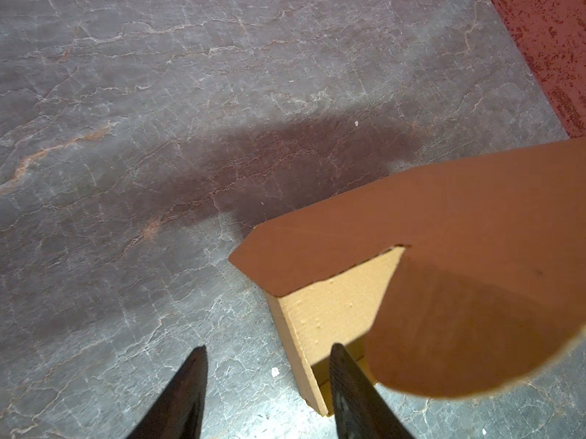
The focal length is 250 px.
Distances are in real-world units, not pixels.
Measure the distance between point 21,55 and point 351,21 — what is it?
0.409 m

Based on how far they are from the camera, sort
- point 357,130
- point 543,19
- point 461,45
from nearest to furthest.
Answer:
point 357,130 < point 461,45 < point 543,19

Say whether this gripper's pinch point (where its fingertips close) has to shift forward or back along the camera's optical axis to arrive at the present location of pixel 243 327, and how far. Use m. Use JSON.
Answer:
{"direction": "forward", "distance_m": 0.125}

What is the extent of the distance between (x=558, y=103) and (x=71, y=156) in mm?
835

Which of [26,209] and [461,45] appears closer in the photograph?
[26,209]

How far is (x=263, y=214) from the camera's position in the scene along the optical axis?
9.99 inches

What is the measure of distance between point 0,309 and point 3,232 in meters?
0.055

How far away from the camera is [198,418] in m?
0.082

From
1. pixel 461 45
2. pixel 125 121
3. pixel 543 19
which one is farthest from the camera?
pixel 543 19

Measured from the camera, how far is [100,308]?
183mm

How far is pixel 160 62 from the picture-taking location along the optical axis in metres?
0.256

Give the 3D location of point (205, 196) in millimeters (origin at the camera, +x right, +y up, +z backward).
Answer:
(-87, 21, -236)

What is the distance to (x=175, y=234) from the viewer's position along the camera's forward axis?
0.218 m

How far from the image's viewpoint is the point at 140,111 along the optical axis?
0.235 meters

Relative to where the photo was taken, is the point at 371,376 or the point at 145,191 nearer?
the point at 145,191

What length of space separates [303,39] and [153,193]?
0.280 meters

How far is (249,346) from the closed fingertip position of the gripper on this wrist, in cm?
13.7

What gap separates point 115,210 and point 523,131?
0.618 m

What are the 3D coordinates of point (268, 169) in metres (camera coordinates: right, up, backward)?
(-0.028, 0.051, -0.269)

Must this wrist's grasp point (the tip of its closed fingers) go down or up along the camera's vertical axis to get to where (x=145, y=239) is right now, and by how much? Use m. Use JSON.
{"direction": "up", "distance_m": 0.034}

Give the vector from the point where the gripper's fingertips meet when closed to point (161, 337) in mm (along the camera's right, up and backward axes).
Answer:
(-98, -41, -100)

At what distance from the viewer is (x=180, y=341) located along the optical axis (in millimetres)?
198

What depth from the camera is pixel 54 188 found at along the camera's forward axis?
0.626 feet

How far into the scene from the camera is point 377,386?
0.817 feet

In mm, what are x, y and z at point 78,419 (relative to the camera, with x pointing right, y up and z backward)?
(-154, -134, -162)

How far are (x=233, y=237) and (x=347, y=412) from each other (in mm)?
180

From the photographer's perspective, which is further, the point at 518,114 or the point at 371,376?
the point at 518,114
